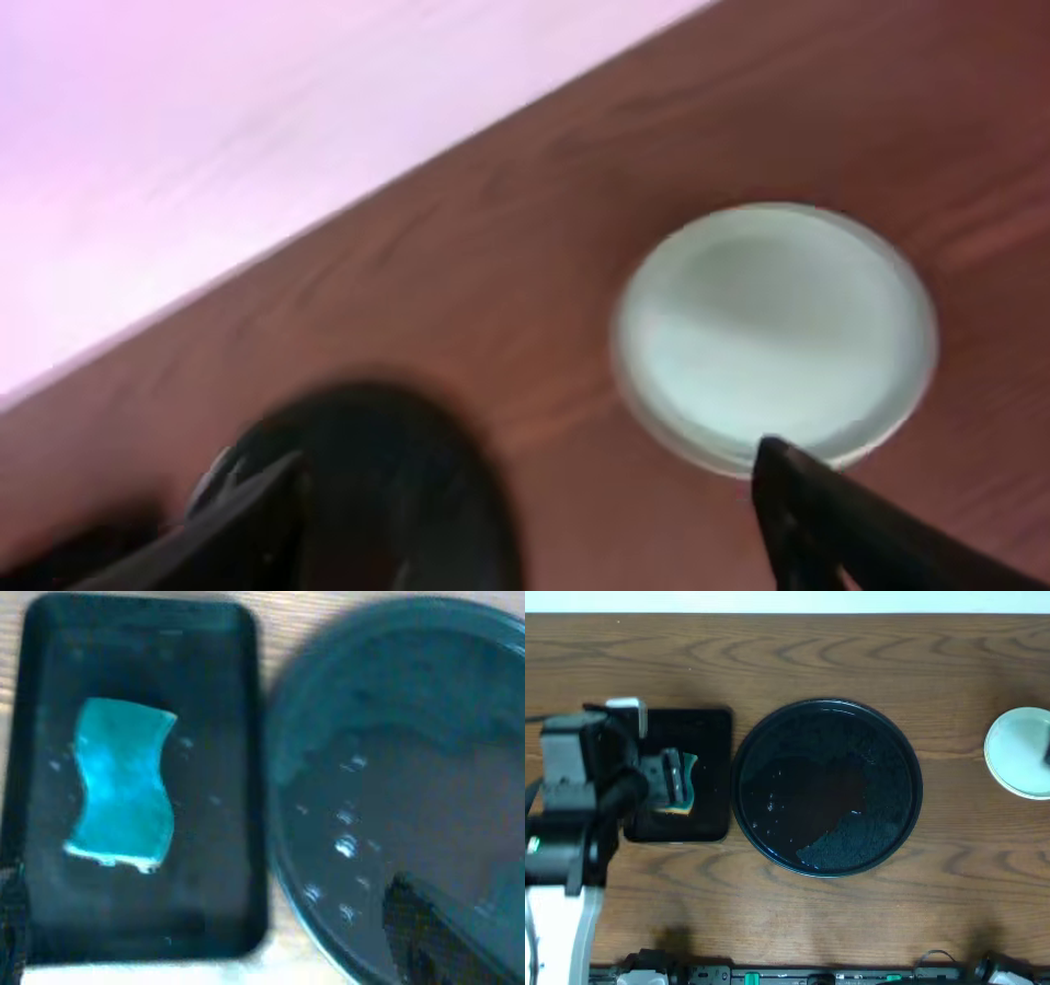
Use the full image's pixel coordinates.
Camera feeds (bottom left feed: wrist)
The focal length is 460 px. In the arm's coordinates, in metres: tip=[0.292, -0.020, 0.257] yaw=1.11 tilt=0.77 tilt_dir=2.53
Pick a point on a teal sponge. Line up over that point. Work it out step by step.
Teal sponge: at (122, 802)
Going straight down, the gripper lands at: (157, 881)
Offset right in the image ≈ -0.028 m
Offset up in the image ≈ 0.054 m
Image right, in the arm's axes = (cos(yaw), sin(yaw)) = (cos(1.11), sin(1.11)) = (0.445, 0.896)
Image up, in the arm's axes = (-sin(yaw), cos(yaw)) = (-0.896, 0.445)
Move = offset right * image right + offset up * image up = -0.028 * (0.445, 0.896) + 0.054 * (-0.896, 0.445) = (-0.061, -0.001) m
New position = tip + move = (0.292, -0.020) + (-0.061, -0.001) = (0.231, -0.021) m
Distance to move = sqrt((-0.061)^2 + (-0.001)^2) = 0.061 m
Lined up before the move (within 0.02 m)? 0.061 >= 0.02, so no
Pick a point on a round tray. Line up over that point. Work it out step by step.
Round tray: at (459, 789)
Going straight down, the gripper lands at: (157, 881)
Offset right in the image ≈ 0.255 m
Offset up in the image ≈ 0.075 m
Image right, in the arm's axes = (cos(yaw), sin(yaw)) = (cos(1.11), sin(1.11)) = (0.445, 0.896)
Image up, in the arm's axes = (-sin(yaw), cos(yaw)) = (-0.896, 0.445)
Move = offset right * image right + offset up * image up = 0.255 * (0.445, 0.896) + 0.075 * (-0.896, 0.445) = (0.046, 0.262) m
New position = tip + move = (0.292, -0.020) + (0.046, 0.262) = (0.338, 0.242) m
Distance to move = sqrt(0.046^2 + 0.262^2) = 0.266 m
Lined up before the move (within 0.02 m)? 0.266 >= 0.02, so no
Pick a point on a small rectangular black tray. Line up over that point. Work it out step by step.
Small rectangular black tray: at (233, 761)
Going straight down, the gripper lands at: (157, 881)
Offset right in the image ≈ 0.058 m
Offset up in the image ≈ 0.094 m
Image right, in the arm's axes = (cos(yaw), sin(yaw)) = (cos(1.11), sin(1.11)) = (0.445, 0.896)
Image up, in the arm's axes = (-sin(yaw), cos(yaw)) = (-0.896, 0.445)
Move = offset right * image right + offset up * image up = 0.058 * (0.445, 0.896) + 0.094 * (-0.896, 0.445) = (-0.058, 0.094) m
New position = tip + move = (0.292, -0.020) + (-0.058, 0.094) = (0.234, 0.074) m
Distance to move = sqrt((-0.058)^2 + 0.094^2) = 0.110 m
Lined up before the move (within 0.02 m)? 0.110 >= 0.02, so no
